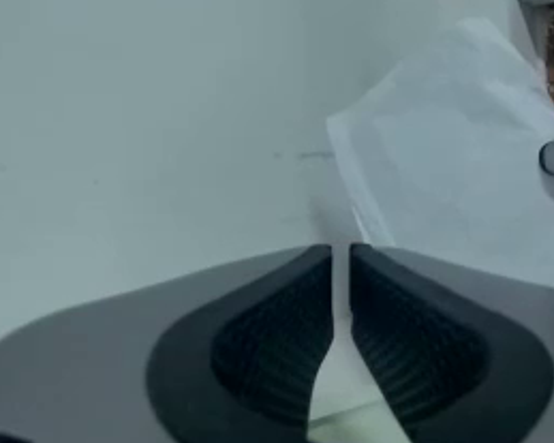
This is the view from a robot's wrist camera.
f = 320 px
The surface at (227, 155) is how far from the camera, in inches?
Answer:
Approx. 16.5 in.
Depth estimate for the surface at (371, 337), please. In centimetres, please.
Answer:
Approx. 11.3 cm.
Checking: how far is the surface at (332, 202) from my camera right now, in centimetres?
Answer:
Approx. 53.0 cm.
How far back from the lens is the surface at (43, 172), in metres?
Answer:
Approx. 0.323 m.
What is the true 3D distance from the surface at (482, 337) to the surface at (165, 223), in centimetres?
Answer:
Approx. 38.6 cm.
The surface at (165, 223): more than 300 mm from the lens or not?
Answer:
Yes.
